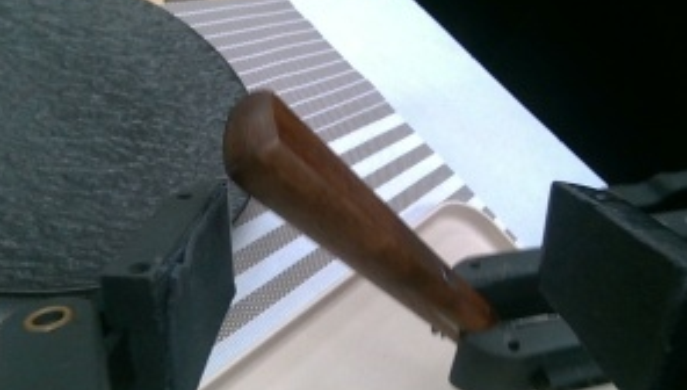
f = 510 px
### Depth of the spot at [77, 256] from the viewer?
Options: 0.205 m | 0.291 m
0.205 m

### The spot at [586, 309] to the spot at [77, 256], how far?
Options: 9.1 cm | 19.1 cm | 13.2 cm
19.1 cm

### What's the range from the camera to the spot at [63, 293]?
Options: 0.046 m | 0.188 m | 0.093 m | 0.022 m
0.188 m

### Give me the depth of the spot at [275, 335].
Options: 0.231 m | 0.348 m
0.231 m

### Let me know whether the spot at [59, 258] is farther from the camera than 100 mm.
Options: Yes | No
Yes

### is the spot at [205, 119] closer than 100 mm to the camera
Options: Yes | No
No

